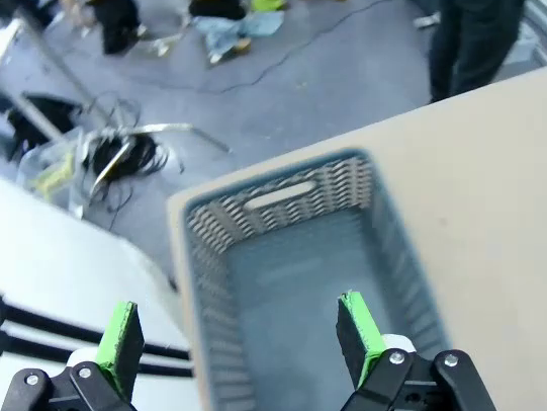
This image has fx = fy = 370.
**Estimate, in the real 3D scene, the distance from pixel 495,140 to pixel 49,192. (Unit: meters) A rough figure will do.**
1.9 meters

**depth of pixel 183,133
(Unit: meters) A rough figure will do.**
1.9 meters

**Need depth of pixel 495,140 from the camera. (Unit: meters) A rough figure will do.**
0.5 meters

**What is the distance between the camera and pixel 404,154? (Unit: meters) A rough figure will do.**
0.5 meters

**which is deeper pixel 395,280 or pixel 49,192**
Pixel 49,192

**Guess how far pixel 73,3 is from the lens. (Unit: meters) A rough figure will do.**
2.5 meters

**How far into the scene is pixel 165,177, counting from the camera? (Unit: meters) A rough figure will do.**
1.8 meters

